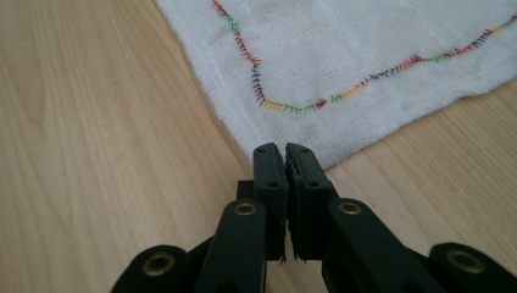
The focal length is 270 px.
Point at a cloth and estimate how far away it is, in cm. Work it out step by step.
Pixel: (322, 71)
Edges: (201, 83), (500, 83)
Apparent span = 500 - 201 = 299 px
Actual span ≈ 15.9 cm
Distance = focal length · actual span / apparent span = 270 · 15.9 / 299 = 14.4 cm
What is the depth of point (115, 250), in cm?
10.2
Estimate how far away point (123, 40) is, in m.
0.143
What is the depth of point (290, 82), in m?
0.125
